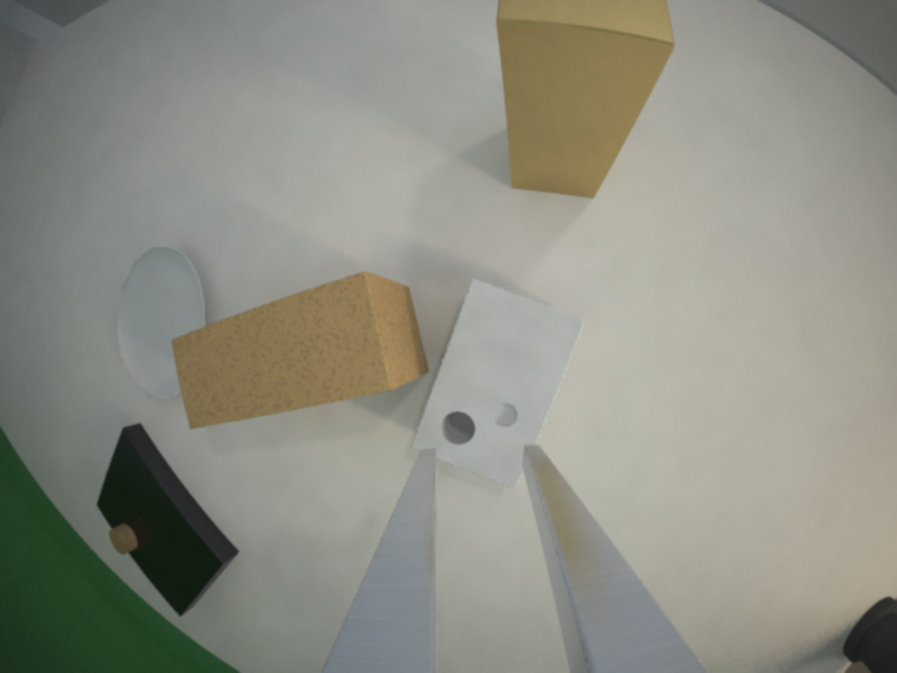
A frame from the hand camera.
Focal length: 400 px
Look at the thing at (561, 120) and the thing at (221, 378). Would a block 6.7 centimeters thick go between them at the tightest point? yes
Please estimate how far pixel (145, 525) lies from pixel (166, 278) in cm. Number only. 25.5
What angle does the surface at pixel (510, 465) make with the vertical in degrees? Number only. 90
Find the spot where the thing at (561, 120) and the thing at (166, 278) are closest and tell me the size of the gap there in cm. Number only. 25.7
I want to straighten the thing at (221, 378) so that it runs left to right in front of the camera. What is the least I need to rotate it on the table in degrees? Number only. 14
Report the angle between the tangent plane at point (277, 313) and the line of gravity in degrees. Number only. 90
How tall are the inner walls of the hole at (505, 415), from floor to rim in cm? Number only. 0.4
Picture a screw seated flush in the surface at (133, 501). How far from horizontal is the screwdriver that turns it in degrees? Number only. 90
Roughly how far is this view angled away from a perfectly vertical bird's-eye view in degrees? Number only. 10
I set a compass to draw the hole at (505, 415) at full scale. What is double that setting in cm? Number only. 1.4
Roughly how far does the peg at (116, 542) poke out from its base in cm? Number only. 2.0
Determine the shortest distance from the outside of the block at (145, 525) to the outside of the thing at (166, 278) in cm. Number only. 4.3
